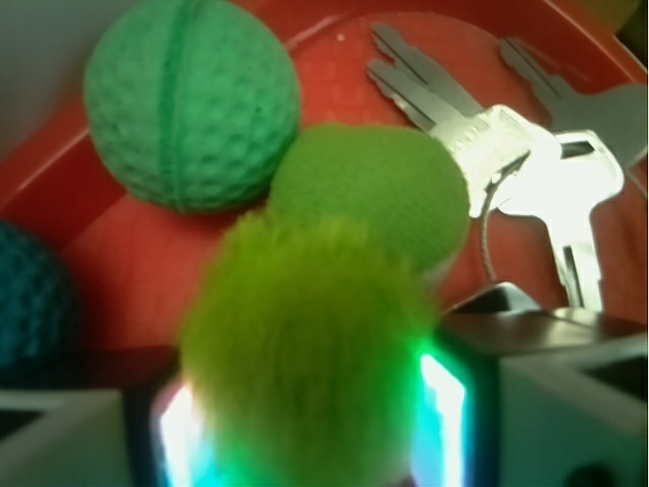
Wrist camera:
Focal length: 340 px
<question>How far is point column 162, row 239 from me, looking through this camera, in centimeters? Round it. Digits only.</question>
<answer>8</answer>
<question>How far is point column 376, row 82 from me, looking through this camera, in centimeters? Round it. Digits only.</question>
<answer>9</answer>
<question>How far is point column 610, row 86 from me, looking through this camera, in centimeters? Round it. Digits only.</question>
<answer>8</answer>
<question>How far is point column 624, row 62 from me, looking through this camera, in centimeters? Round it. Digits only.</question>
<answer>8</answer>
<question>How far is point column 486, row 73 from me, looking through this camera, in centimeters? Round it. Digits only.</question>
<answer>9</answer>
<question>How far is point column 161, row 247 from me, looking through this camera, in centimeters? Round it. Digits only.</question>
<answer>8</answer>
